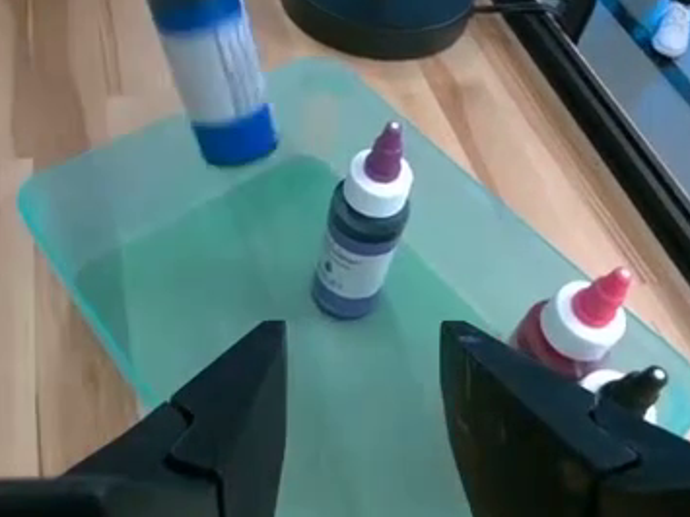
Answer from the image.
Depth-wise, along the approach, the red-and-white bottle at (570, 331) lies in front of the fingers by one hundred four millimetres.
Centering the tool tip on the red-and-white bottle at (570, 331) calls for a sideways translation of eighty-three millimetres to the right.
